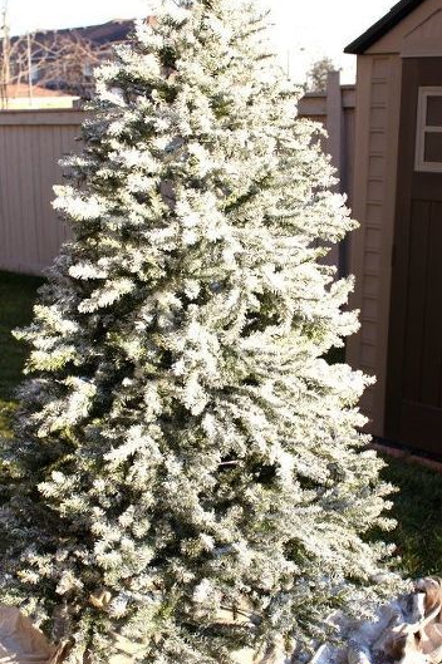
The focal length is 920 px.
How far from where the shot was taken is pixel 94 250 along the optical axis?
3276mm

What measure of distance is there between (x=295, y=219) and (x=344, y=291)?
1.31 ft

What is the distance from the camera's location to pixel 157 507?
10.6ft

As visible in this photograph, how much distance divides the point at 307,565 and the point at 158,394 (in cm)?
85

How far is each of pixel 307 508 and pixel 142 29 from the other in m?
1.84

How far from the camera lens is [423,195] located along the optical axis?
5644 mm

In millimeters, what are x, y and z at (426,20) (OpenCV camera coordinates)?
(1208, -1833, 5442)

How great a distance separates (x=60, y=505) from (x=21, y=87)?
130 ft

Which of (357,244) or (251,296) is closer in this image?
(251,296)

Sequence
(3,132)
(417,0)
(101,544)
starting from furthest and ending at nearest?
(3,132) → (417,0) → (101,544)

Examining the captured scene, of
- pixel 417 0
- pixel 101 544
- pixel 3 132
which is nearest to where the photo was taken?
pixel 101 544

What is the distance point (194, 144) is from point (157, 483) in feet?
3.87

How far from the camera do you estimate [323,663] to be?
355 cm

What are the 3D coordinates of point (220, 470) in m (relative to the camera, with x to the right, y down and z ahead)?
(0.00, 0.53, 3.51)

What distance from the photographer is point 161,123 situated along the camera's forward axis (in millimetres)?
3137

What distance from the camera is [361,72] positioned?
5.81m

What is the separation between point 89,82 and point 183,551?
67.7 feet

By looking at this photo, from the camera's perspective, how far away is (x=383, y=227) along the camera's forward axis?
19.4 ft

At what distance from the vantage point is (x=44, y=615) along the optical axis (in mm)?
3174

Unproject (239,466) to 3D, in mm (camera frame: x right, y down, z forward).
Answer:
(67, 495, 3386)

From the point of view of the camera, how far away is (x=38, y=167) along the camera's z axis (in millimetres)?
11290

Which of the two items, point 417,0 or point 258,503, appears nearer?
point 258,503

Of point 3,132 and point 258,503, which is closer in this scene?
point 258,503
